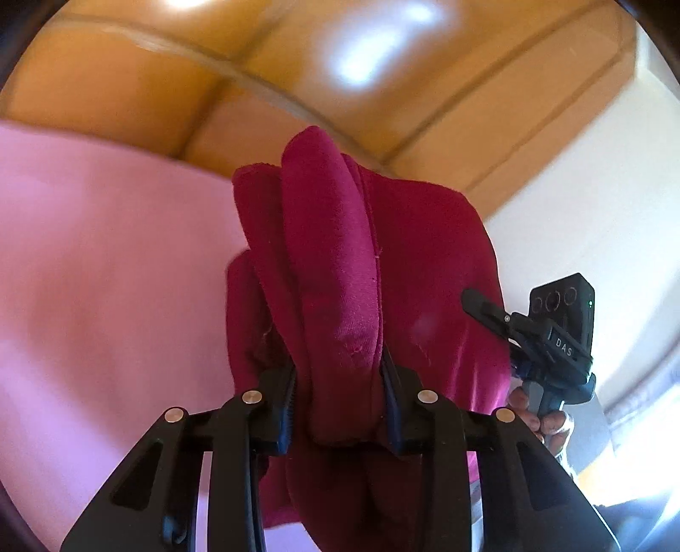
> For this image, determine the depth of pixel x=224, y=137.
A: 0.57 m
B: 1.04 m
C: 1.88 m
D: 0.32 m
D
> which one closer to camera, pixel x=496, y=119 or pixel x=330, y=293?
A: pixel x=496, y=119
B: pixel x=330, y=293
B
> Hey, which is nearer the camera, pixel x=395, y=135 or pixel x=126, y=396?
A: pixel x=395, y=135
B: pixel x=126, y=396
B
> Find which of pixel x=432, y=460 and pixel x=166, y=334 lies farther from the camera.
A: pixel x=166, y=334
B: pixel x=432, y=460
A
